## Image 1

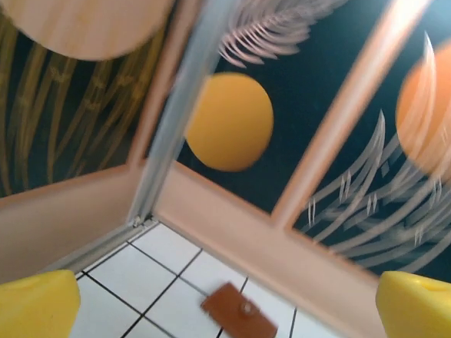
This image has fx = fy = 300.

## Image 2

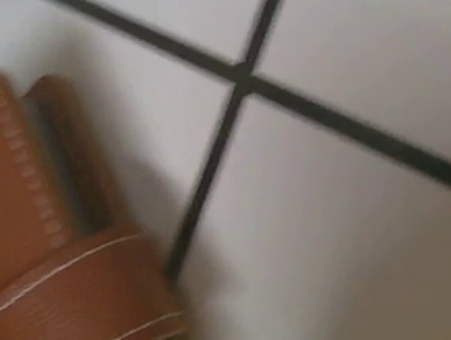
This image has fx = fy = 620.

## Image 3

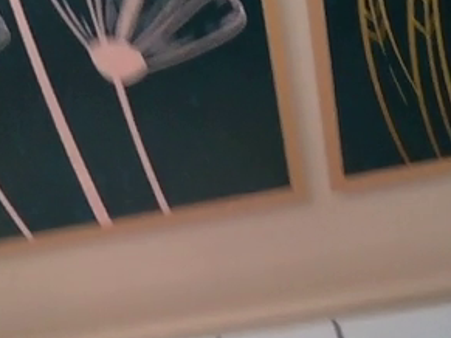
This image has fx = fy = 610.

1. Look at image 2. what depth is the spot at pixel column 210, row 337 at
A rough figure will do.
5 inches
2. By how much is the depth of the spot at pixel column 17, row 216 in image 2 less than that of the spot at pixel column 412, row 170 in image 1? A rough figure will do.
14 inches
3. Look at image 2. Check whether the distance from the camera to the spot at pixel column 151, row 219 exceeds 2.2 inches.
yes
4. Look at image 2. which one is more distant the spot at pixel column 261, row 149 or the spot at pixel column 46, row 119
the spot at pixel column 46, row 119
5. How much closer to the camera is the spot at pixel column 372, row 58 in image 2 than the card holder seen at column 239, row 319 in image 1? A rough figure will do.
13 inches
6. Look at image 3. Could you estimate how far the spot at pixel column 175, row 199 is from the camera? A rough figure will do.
21 inches
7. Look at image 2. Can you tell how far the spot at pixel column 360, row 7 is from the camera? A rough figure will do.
4 inches
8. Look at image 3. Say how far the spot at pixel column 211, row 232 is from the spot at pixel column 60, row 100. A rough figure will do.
7 inches
